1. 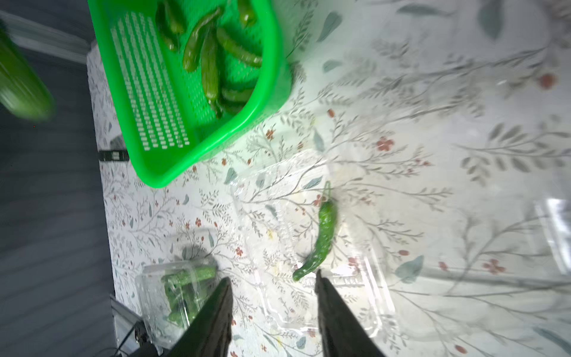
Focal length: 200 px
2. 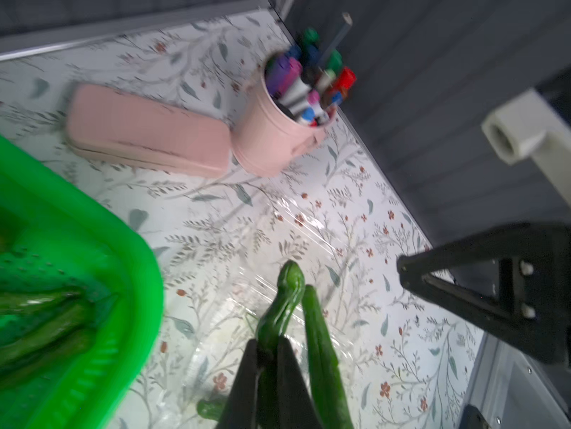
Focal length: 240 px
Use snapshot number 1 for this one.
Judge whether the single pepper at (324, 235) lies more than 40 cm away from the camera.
No
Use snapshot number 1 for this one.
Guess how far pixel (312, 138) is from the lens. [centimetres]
24 cm
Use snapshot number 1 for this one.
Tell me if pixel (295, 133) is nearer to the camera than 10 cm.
No
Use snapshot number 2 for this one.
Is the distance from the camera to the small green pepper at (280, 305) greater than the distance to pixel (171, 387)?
No
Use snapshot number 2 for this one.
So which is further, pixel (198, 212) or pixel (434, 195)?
Pixel (434, 195)
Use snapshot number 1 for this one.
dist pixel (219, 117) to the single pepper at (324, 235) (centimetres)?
22 cm
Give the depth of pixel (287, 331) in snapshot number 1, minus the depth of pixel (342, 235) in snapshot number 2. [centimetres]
-10 cm
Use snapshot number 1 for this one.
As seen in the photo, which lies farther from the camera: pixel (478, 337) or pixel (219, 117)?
Pixel (219, 117)
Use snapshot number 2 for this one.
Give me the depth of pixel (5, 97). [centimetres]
22 cm
